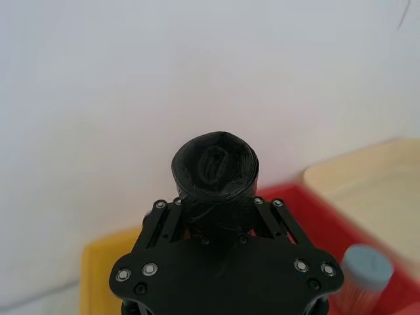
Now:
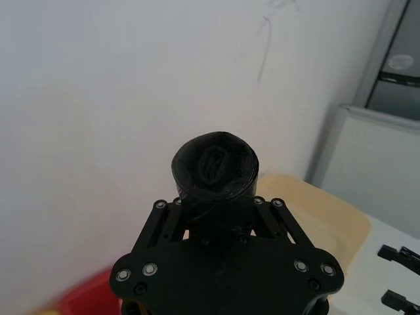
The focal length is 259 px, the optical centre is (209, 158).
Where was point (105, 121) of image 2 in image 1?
[246, 66]
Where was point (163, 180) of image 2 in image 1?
[286, 128]
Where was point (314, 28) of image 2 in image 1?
out of view
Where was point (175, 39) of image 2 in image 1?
out of view
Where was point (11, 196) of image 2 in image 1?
[184, 119]
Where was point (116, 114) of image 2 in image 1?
[254, 61]
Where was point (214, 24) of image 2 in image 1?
out of view
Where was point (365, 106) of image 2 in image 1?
out of view
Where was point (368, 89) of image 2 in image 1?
out of view
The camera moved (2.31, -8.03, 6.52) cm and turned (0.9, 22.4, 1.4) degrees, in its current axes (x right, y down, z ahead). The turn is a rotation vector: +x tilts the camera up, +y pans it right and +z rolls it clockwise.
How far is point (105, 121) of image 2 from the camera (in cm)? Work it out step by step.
Same point in image 1: (246, 66)
Lens distortion: small
With the camera's turn undone = (246, 66) rotated by (-0.9, -22.4, -1.4) degrees = (141, 69)
Disparity in y = 69 - 121 = -52 px
Pixels from centre = 69 - 158 = -89 px
Depth = (focal length * move down - pixels from centre * move ahead) / disparity = (259 * (-8.03) - (-89) * 6.52) / (-52) = (-2079.77 - (-580.28)) / (-52) = -1499.49 / (-52) = 28.8 cm
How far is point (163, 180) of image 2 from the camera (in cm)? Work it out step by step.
Same point in image 1: (286, 128)
Lens distortion: small
With the camera's turn undone = (286, 128) rotated by (-0.9, -22.4, -1.4) degrees = (182, 133)
Disparity in y = 133 - 180 = -47 px
Pixels from centre = 133 - 158 = -25 px
Depth = (focal length * move down - pixels from centre * move ahead) / disparity = (259 * (-8.03) - (-25) * 6.52) / (-47) = (-2079.77 - (-163)) / (-47) = -1916.77 / (-47) = 40.8 cm
